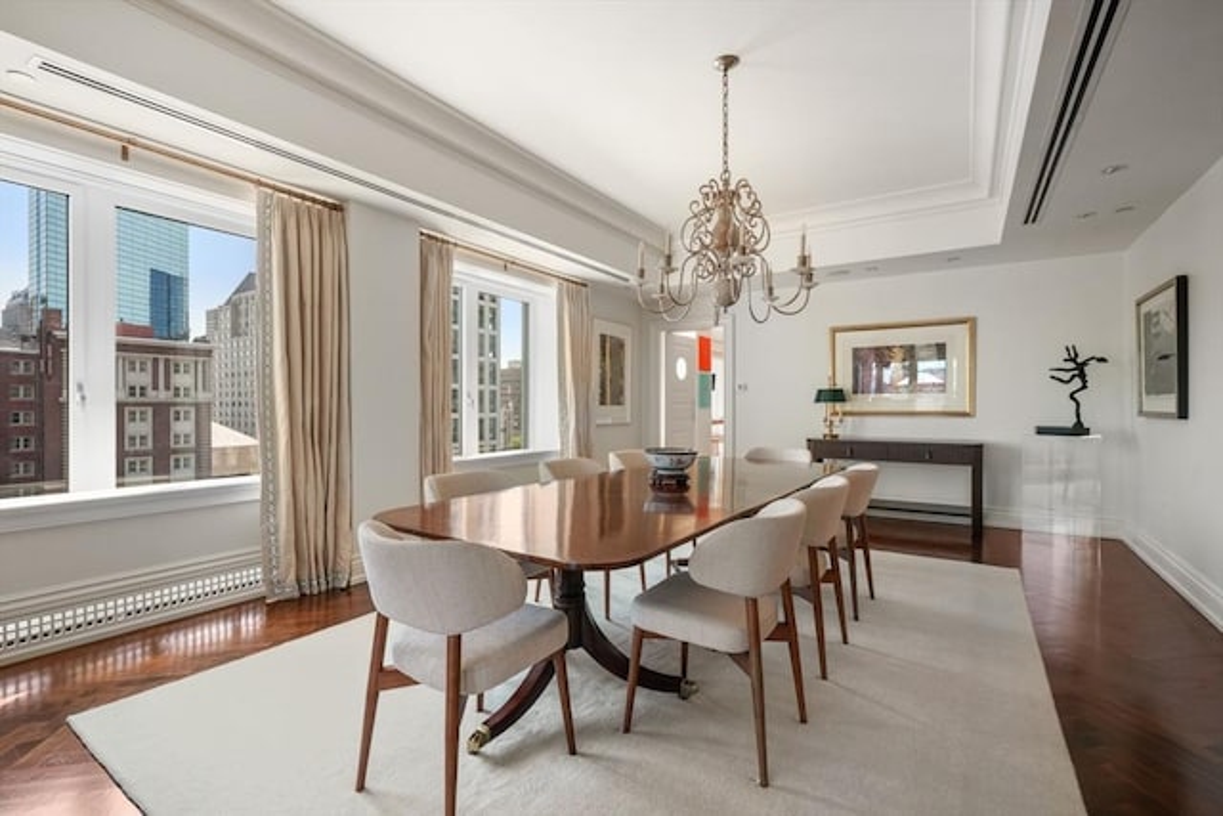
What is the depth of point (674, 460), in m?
2.758
